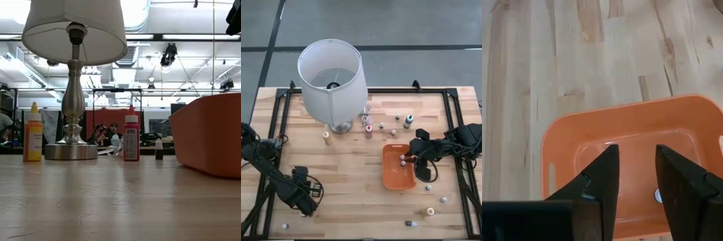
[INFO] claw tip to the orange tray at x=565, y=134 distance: 7.1in
